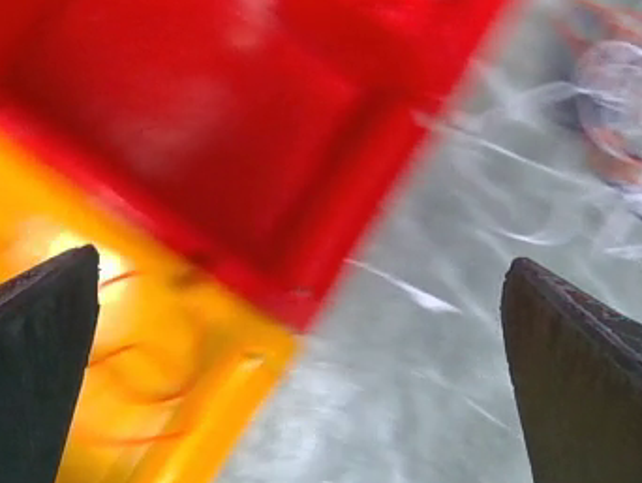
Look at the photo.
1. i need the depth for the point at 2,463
Maybe 0.110 metres.
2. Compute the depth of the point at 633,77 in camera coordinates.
Maybe 0.369 metres.
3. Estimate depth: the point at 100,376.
0.319 metres, roughly.
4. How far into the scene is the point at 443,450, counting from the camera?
The camera is 0.352 metres from the point at 443,450.
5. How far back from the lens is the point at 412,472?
About 0.349 metres.
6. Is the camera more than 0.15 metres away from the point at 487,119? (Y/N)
Y
